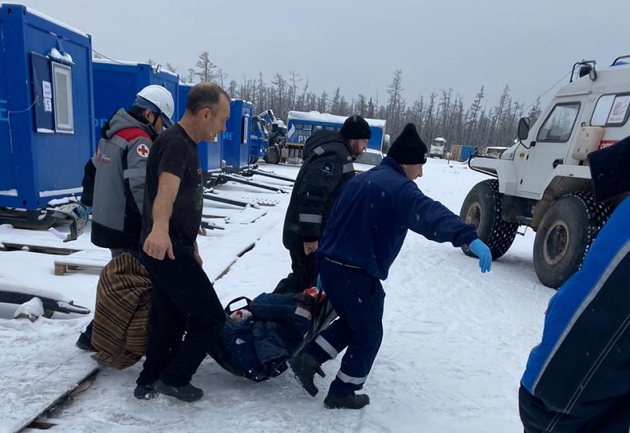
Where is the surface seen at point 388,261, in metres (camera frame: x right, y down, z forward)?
(0.47, 0.29, 2.79)

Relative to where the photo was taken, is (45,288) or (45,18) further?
(45,18)

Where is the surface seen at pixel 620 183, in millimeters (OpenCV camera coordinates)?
(824, -88, 1170)

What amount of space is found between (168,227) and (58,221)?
18.3 feet

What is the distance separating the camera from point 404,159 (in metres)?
2.82

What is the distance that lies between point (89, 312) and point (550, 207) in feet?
19.7

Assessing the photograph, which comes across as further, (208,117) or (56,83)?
(56,83)

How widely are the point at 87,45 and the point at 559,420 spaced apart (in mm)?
8109

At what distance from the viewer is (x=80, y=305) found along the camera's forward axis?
3916 millimetres

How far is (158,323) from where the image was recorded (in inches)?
106

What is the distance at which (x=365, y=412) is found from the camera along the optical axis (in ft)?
9.33

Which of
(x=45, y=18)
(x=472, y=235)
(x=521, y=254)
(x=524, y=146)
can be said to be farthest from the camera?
(x=521, y=254)

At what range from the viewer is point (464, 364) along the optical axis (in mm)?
3715

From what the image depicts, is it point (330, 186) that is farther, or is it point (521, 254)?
point (521, 254)

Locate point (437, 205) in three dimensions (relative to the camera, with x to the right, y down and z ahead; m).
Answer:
(0.67, -0.06, 2.37)

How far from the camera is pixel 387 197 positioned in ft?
8.55

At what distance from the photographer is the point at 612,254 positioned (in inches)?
41.7

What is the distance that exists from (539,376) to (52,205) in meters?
6.94

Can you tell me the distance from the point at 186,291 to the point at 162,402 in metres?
0.75

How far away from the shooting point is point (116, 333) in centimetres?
283

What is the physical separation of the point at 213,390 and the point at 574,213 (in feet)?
16.4

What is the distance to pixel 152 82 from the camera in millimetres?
8539

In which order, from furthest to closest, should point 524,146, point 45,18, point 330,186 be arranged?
point 524,146 > point 45,18 > point 330,186
